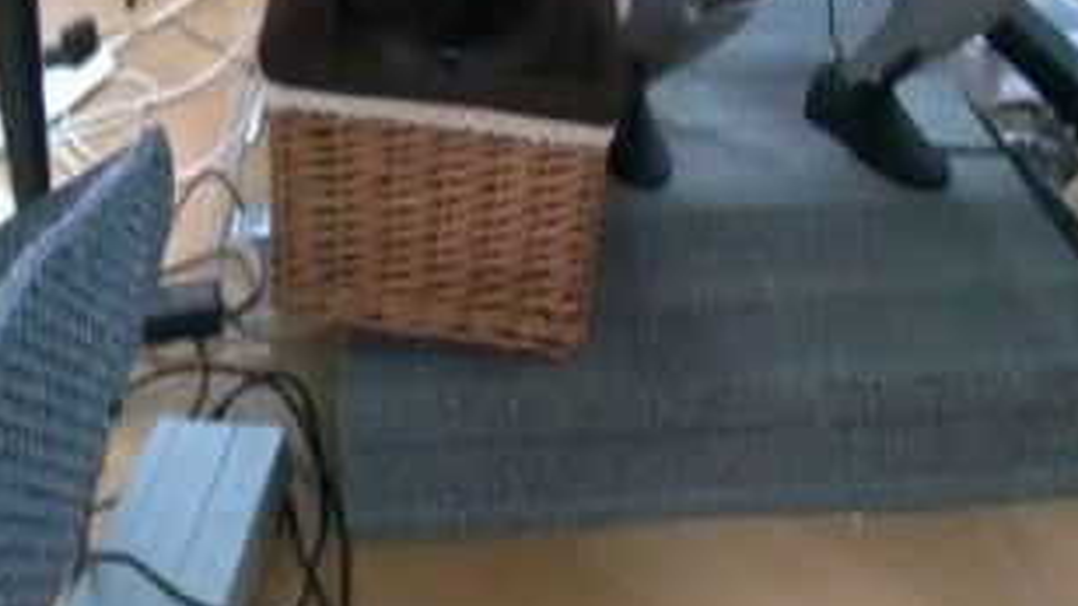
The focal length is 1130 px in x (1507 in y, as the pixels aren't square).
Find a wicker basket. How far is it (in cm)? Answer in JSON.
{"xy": [428, 218], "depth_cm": 100.7}
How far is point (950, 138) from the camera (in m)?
1.38
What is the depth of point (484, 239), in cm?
101.6
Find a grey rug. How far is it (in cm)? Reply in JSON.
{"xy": [817, 338], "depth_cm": 109.1}
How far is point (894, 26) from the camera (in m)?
1.27
